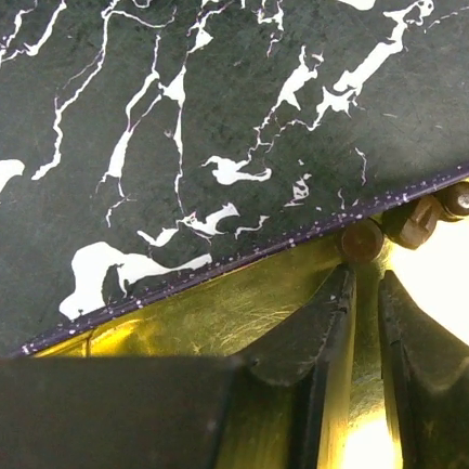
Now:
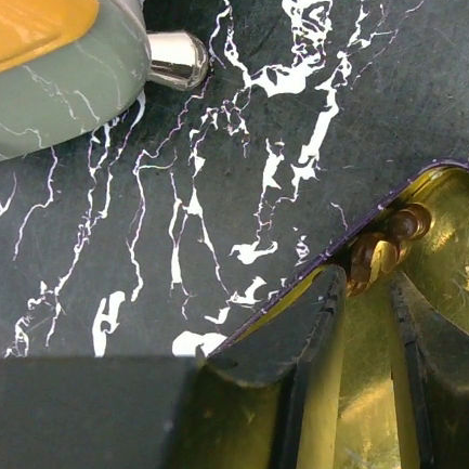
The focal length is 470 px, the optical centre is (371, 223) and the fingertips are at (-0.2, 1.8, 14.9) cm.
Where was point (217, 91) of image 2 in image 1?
out of view
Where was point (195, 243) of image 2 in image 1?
[160, 135]
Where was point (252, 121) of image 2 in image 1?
[293, 18]
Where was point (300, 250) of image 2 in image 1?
[298, 190]
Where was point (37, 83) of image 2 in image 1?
out of view
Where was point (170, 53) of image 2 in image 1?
out of view
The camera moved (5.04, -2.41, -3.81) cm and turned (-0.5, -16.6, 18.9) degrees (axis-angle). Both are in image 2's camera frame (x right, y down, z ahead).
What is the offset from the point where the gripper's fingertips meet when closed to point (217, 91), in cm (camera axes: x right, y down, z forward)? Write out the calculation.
In image 1: out of view, so can't triangulate
Depth ≈ 21.0 cm
Right of the camera = (x - centre x) · depth / focal length = (217 - 371) · 21.0 / 470 = -6.9 cm
Down from the camera = (y - centre y) · depth / focal length = (91 - 223) · 21.0 / 470 = -5.9 cm
From the fingertips = (right, down, depth) - fingertips = (-6.9, -5.9, 21.0) - (-0.2, 1.8, 14.9) = (-6.7, -7.7, 6.1) cm
Between the fingers? no
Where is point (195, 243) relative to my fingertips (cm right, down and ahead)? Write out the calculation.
In image 1: (160, 135)
Lens distortion: small
Without the rotation = (160, 135) rotated by (0.5, 16.6, -18.9) degrees = (290, 184)
Shift in x = 290 - 195 = 95 px
Pixels from centre = 290 - 371 = -81 px
Depth = (focal length · move right - pixels from centre · move ahead) / shift = (470 · 5.04 - (-81) · (-3.81)) / 95 = (2368.8 - 308.61) / 95 = 2060.19 / 95 = 21.7 cm
Right of the camera = (x - centre x) · depth / focal length = (195 - 371) · 21.7 / 470 = -8.1 cm
Down from the camera = (y - centre y) · depth / focal length = (243 - 223) · 21.7 / 470 = 0.9 cm
From the fingertips = (right, down, depth) - fingertips = (-8.1, 0.9, 21.7) - (-0.2, 1.8, 14.9) = (-7.9, -0.9, 6.8) cm
Between the fingers? no
